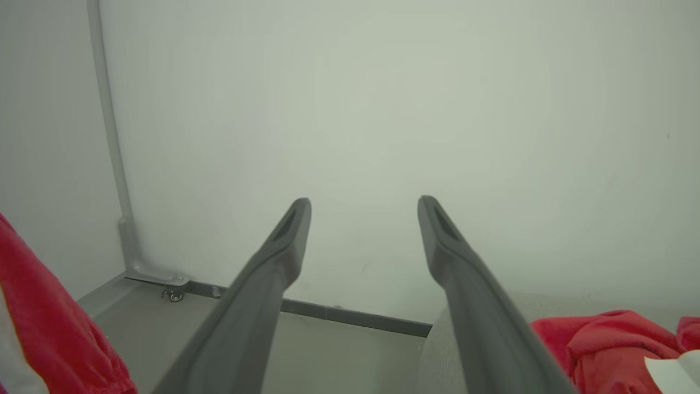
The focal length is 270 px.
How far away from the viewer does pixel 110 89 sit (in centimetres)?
71.7

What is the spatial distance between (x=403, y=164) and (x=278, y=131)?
0.315m

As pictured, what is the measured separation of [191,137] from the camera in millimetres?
717

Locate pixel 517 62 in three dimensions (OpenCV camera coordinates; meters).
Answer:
(0.313, -0.293, 0.500)

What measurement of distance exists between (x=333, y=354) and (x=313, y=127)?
0.590 m

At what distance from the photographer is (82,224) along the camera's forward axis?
0.699 meters

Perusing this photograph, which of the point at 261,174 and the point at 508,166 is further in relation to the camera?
the point at 261,174

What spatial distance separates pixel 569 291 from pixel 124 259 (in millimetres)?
1267

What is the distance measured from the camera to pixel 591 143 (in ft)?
1.702

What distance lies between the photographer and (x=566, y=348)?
0.257 m

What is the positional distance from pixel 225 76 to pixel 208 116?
112 mm

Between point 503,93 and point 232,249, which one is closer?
point 503,93

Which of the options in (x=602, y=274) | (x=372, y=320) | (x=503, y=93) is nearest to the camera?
(x=503, y=93)

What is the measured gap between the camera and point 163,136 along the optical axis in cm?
73.2

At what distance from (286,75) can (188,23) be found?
270 mm

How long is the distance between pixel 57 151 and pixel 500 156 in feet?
3.406

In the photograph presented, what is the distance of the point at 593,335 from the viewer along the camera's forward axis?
24.2 centimetres

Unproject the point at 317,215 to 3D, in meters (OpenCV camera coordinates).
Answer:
(-0.089, -0.005, 0.706)

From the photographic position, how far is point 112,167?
0.769 metres

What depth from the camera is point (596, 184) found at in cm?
54.3

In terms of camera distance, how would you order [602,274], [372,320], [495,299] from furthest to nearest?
[372,320]
[602,274]
[495,299]

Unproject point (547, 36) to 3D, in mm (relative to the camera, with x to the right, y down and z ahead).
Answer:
(355, -328, 473)

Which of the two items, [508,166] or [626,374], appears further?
[508,166]
